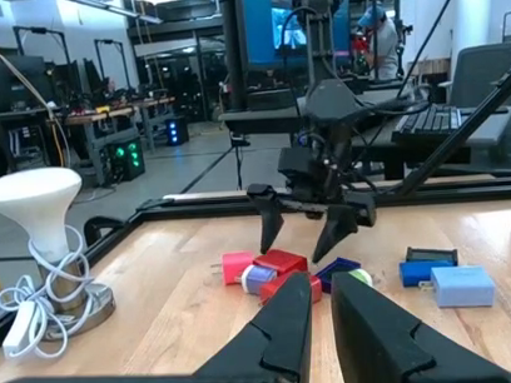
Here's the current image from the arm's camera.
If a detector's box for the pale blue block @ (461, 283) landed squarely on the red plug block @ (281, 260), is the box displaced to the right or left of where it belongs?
left
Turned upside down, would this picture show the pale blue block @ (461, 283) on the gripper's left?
yes
